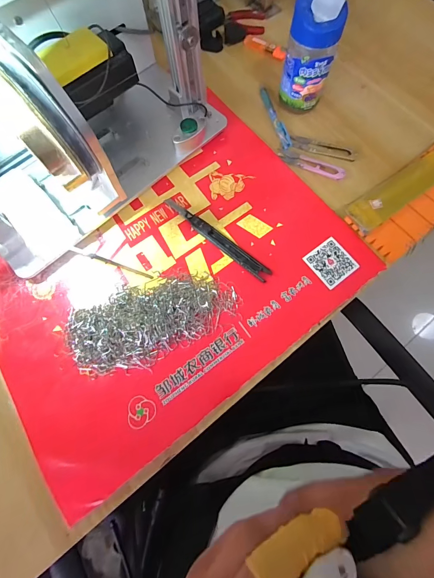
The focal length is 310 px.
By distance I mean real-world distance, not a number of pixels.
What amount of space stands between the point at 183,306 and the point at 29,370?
0.607 feet

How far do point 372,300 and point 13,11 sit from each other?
1234 millimetres

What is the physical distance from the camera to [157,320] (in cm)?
36.5

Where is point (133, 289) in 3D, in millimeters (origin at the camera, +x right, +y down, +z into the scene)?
(-102, -4, 385)

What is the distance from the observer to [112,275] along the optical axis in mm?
389

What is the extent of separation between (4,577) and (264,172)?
1.664 ft

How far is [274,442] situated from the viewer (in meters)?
0.45

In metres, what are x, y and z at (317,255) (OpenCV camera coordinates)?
(0.129, -0.047, 0.390)

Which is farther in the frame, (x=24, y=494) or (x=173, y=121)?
(x=173, y=121)

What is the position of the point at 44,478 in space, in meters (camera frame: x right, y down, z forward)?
(-0.173, 0.184, 0.349)

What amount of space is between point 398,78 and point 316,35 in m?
0.23

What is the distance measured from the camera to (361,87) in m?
0.46

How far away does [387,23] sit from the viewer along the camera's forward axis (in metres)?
0.49

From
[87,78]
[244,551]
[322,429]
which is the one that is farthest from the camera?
[322,429]

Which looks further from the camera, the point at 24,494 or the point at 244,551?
the point at 24,494

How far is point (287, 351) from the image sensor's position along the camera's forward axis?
36.7cm

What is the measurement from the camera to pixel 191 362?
0.37 m

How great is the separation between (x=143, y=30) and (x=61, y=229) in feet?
1.00

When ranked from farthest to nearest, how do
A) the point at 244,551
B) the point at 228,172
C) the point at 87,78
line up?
1. the point at 228,172
2. the point at 87,78
3. the point at 244,551

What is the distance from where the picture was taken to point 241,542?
0.20 m

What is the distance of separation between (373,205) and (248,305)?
0.686 ft

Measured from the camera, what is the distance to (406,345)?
116.5 centimetres

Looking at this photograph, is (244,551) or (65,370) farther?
(65,370)
